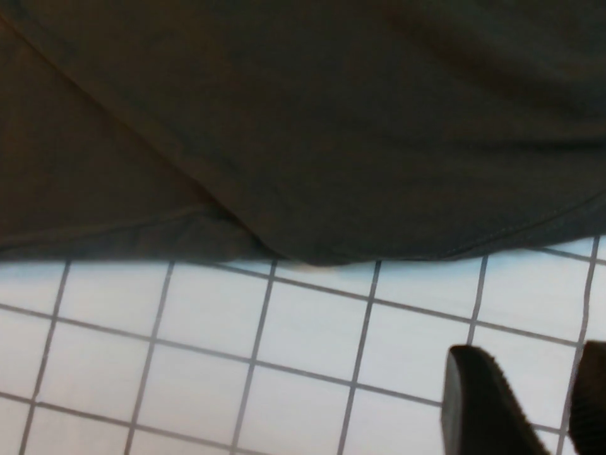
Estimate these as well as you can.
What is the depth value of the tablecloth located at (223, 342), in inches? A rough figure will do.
11 in.
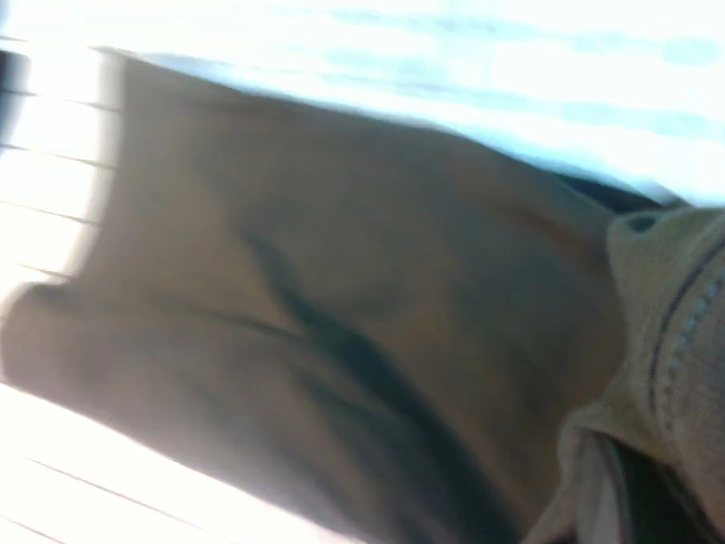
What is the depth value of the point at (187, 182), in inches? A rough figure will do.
18 in.
